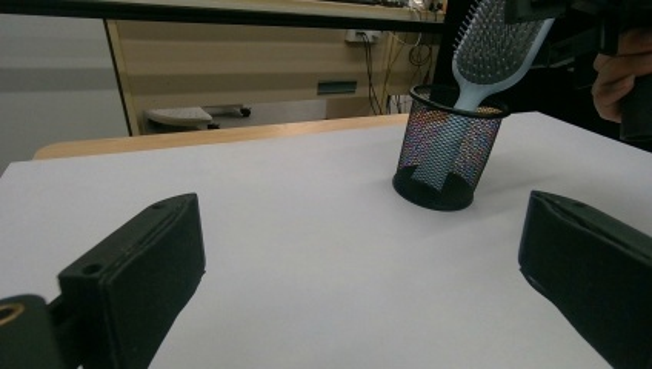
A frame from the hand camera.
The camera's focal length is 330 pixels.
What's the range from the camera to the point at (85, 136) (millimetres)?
1195 mm
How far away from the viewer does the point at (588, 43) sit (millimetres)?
271 mm
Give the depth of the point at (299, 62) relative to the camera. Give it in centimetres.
145.0 cm
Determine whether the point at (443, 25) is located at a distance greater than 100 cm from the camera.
yes
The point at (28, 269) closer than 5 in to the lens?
no
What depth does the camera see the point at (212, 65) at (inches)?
51.5 in
